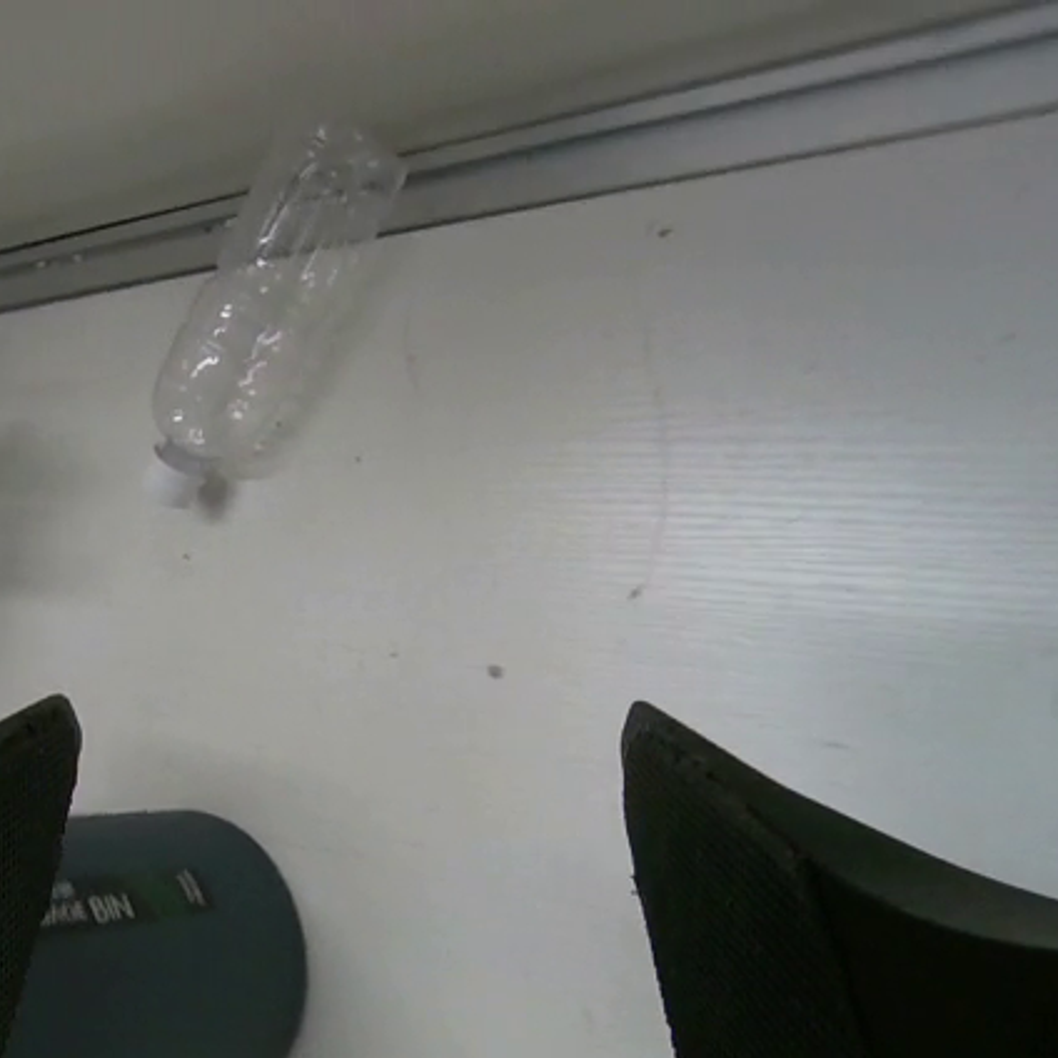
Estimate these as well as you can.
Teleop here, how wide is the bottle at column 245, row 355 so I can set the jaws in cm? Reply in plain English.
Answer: It measures about 7.0 centimeters.
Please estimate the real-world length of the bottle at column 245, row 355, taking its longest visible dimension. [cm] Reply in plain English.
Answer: Roughly 22.0 centimeters.
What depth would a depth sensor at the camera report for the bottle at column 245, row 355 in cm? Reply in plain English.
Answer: 49.9 centimeters, roughly.
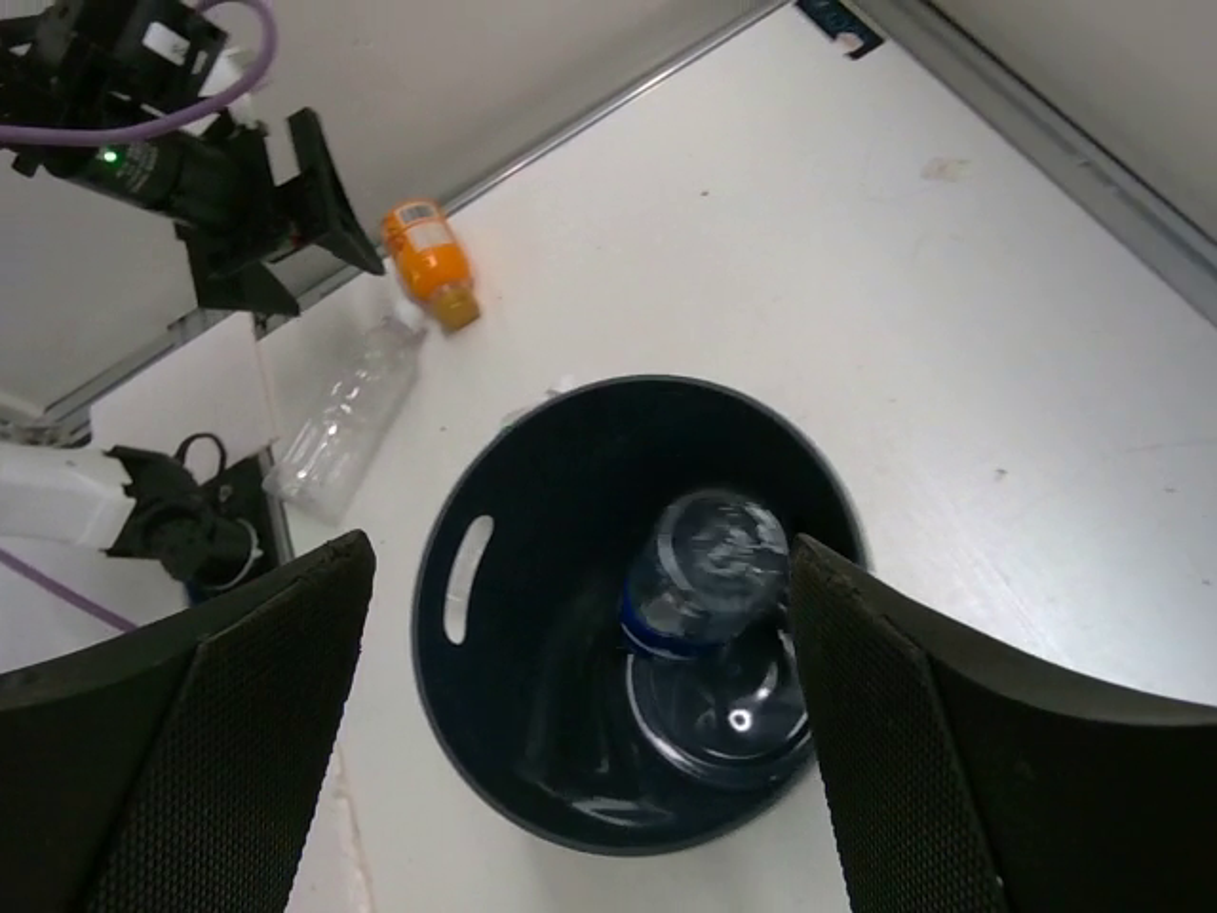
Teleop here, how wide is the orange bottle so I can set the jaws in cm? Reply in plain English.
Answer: It measures about 6.1 centimeters.
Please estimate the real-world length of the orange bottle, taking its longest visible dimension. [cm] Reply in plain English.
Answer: Roughly 12.8 centimeters.
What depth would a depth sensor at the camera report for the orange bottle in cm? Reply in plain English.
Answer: 67.7 centimeters, roughly.
